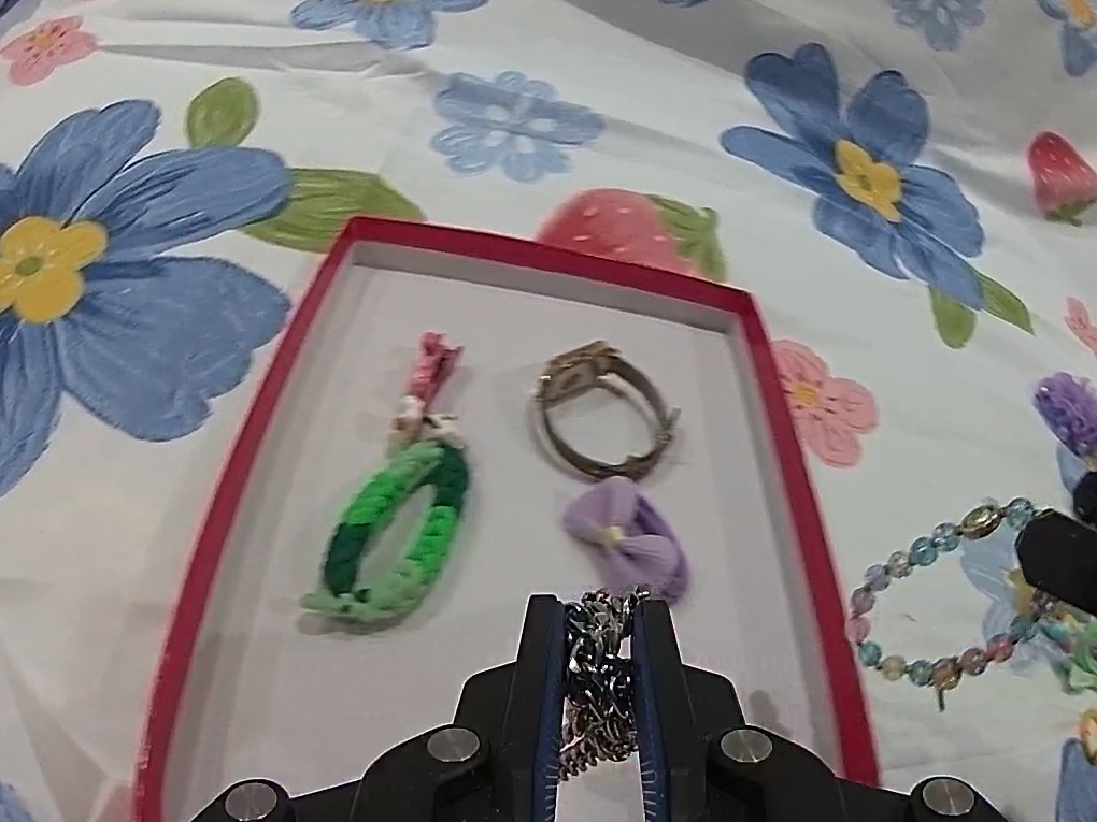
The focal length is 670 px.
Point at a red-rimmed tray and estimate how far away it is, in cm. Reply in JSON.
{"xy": [258, 691], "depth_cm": 17.2}
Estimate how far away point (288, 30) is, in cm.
36.0
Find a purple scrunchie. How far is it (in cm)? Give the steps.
Position in the image: (611, 516)
Edges: (589, 489), (670, 601)
Apparent size = √((670 − 589)² + (601 − 489)²) = 138 px
Physical size ≈ 5.2 cm
Distance = focal length × physical size ÷ apparent size = 670 × 5.2 ÷ 138 = 25.2 cm
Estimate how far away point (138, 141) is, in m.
0.29
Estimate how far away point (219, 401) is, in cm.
23.1
